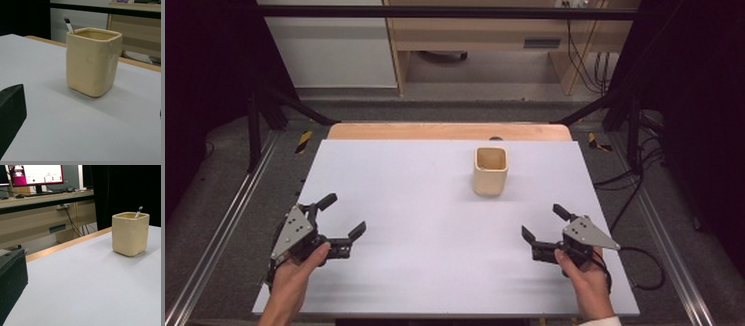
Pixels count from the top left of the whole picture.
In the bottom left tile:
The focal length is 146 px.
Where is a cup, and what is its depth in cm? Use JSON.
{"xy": [130, 233], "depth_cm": 37.5}
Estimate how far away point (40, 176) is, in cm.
171.1
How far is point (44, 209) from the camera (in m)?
1.510
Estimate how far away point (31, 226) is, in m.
1.487
